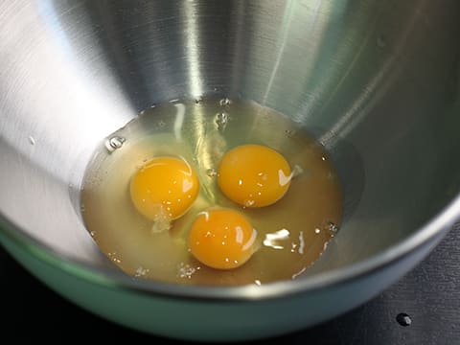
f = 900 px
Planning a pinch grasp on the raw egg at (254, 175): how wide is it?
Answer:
4.0 cm
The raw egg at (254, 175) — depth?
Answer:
49.1 cm
